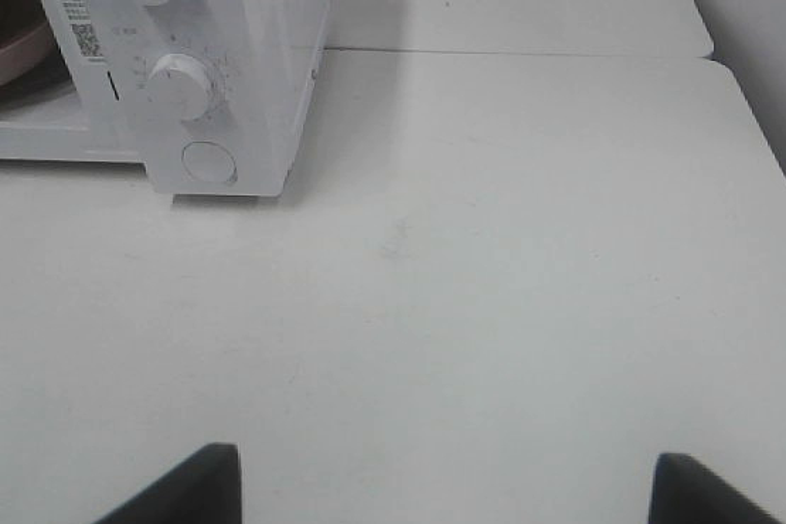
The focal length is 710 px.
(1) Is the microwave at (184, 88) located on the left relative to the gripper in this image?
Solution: yes
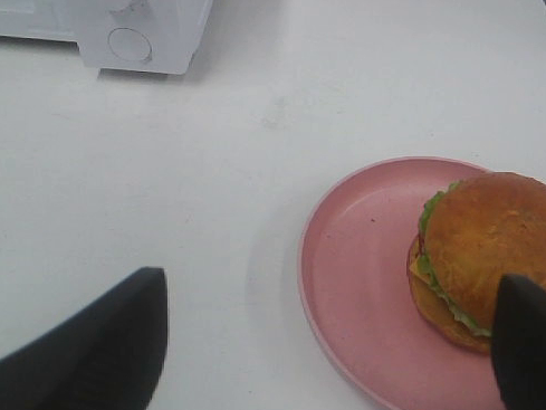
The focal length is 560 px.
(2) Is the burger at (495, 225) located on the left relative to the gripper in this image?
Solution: no
